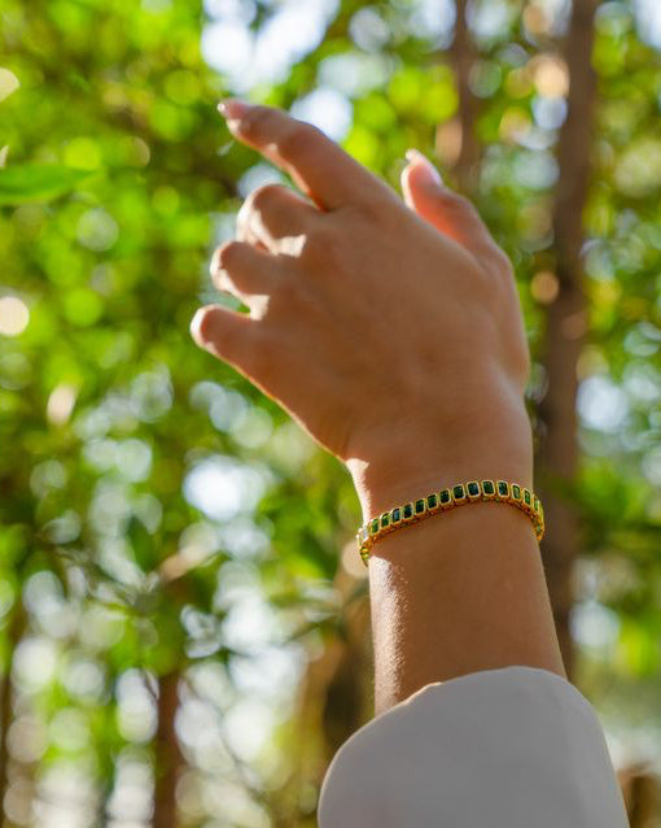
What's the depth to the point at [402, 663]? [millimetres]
532
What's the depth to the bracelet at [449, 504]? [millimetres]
547
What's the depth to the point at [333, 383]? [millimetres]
591
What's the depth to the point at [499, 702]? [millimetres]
514
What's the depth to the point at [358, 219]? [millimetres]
614
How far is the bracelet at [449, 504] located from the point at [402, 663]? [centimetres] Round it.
5
